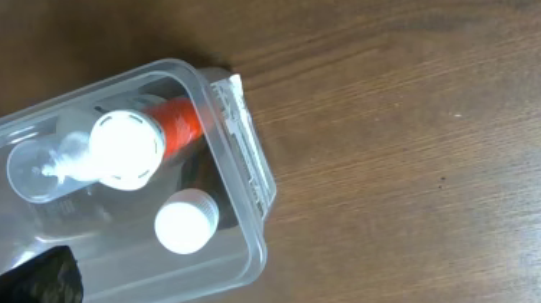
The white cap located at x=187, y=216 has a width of 1.4 in.
